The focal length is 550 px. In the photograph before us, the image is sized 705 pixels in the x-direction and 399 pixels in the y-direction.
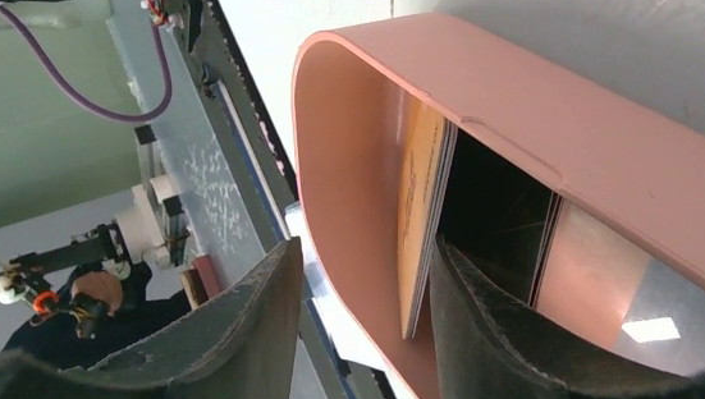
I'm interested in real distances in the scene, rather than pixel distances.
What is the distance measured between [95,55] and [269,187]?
1242mm

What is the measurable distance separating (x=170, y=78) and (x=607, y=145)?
0.540 m

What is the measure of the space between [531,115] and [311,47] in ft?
0.219

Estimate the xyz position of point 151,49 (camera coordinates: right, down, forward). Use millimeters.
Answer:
(-233, -175, 642)

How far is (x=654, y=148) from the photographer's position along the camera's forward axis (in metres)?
0.102

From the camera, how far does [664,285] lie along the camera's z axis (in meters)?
0.127

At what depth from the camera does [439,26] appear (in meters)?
0.152

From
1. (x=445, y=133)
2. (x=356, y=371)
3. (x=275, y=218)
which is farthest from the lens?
(x=275, y=218)

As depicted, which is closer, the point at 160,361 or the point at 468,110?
the point at 160,361

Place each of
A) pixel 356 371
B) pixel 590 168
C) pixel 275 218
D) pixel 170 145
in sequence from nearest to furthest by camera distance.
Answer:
pixel 590 168 → pixel 356 371 → pixel 275 218 → pixel 170 145

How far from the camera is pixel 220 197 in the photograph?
55.2 cm

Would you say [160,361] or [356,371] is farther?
[356,371]

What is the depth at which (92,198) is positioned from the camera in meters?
2.067

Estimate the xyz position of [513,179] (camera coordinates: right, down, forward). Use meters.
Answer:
(0.043, -0.005, 0.147)

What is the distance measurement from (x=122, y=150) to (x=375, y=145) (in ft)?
6.013

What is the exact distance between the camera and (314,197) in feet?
0.615

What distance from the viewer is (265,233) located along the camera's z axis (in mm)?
437

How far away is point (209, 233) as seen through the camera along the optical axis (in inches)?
26.92

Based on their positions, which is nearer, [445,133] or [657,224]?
[657,224]

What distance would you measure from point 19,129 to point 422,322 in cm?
167.3

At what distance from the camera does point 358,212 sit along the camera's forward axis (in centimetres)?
19.5

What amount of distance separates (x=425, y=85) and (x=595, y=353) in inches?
2.52

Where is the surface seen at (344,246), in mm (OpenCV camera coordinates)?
(-3, 16, 193)
